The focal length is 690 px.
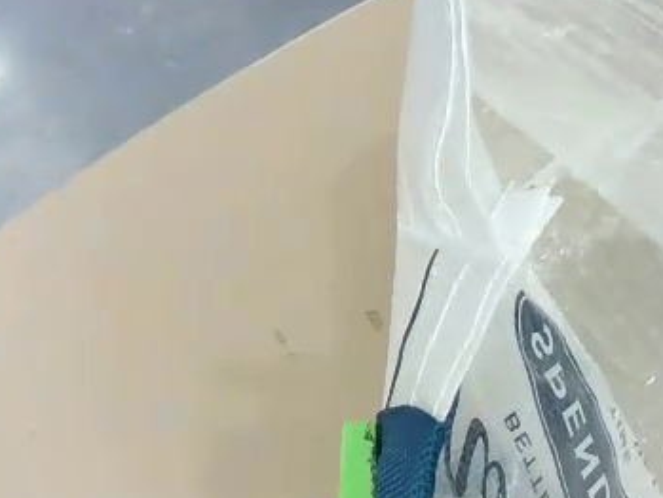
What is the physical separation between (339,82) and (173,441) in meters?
0.249

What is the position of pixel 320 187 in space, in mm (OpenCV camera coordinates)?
(-7, -38, 424)

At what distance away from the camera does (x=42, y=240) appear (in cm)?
45.3

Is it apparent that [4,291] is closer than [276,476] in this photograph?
No

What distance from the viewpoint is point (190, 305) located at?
1.399ft

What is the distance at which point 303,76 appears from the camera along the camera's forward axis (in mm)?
439

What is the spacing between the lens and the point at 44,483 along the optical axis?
16.72 inches

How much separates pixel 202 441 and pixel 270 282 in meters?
0.108

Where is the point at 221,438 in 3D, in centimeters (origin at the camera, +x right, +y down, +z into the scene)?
(-6.9, 11.5, 40.9)

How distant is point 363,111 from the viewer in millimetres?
428

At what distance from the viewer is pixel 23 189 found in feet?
4.841

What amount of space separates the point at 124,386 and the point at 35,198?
118.5 cm

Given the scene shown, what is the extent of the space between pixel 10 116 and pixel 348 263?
139.3 centimetres

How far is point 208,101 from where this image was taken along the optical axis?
44.9 centimetres

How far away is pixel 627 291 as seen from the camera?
0.335 metres

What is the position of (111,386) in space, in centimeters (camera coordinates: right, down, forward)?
(-14.4, 8.8, 42.7)

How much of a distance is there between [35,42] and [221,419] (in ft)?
4.748

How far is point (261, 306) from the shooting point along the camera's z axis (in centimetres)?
41.8

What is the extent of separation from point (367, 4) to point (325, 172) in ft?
0.386
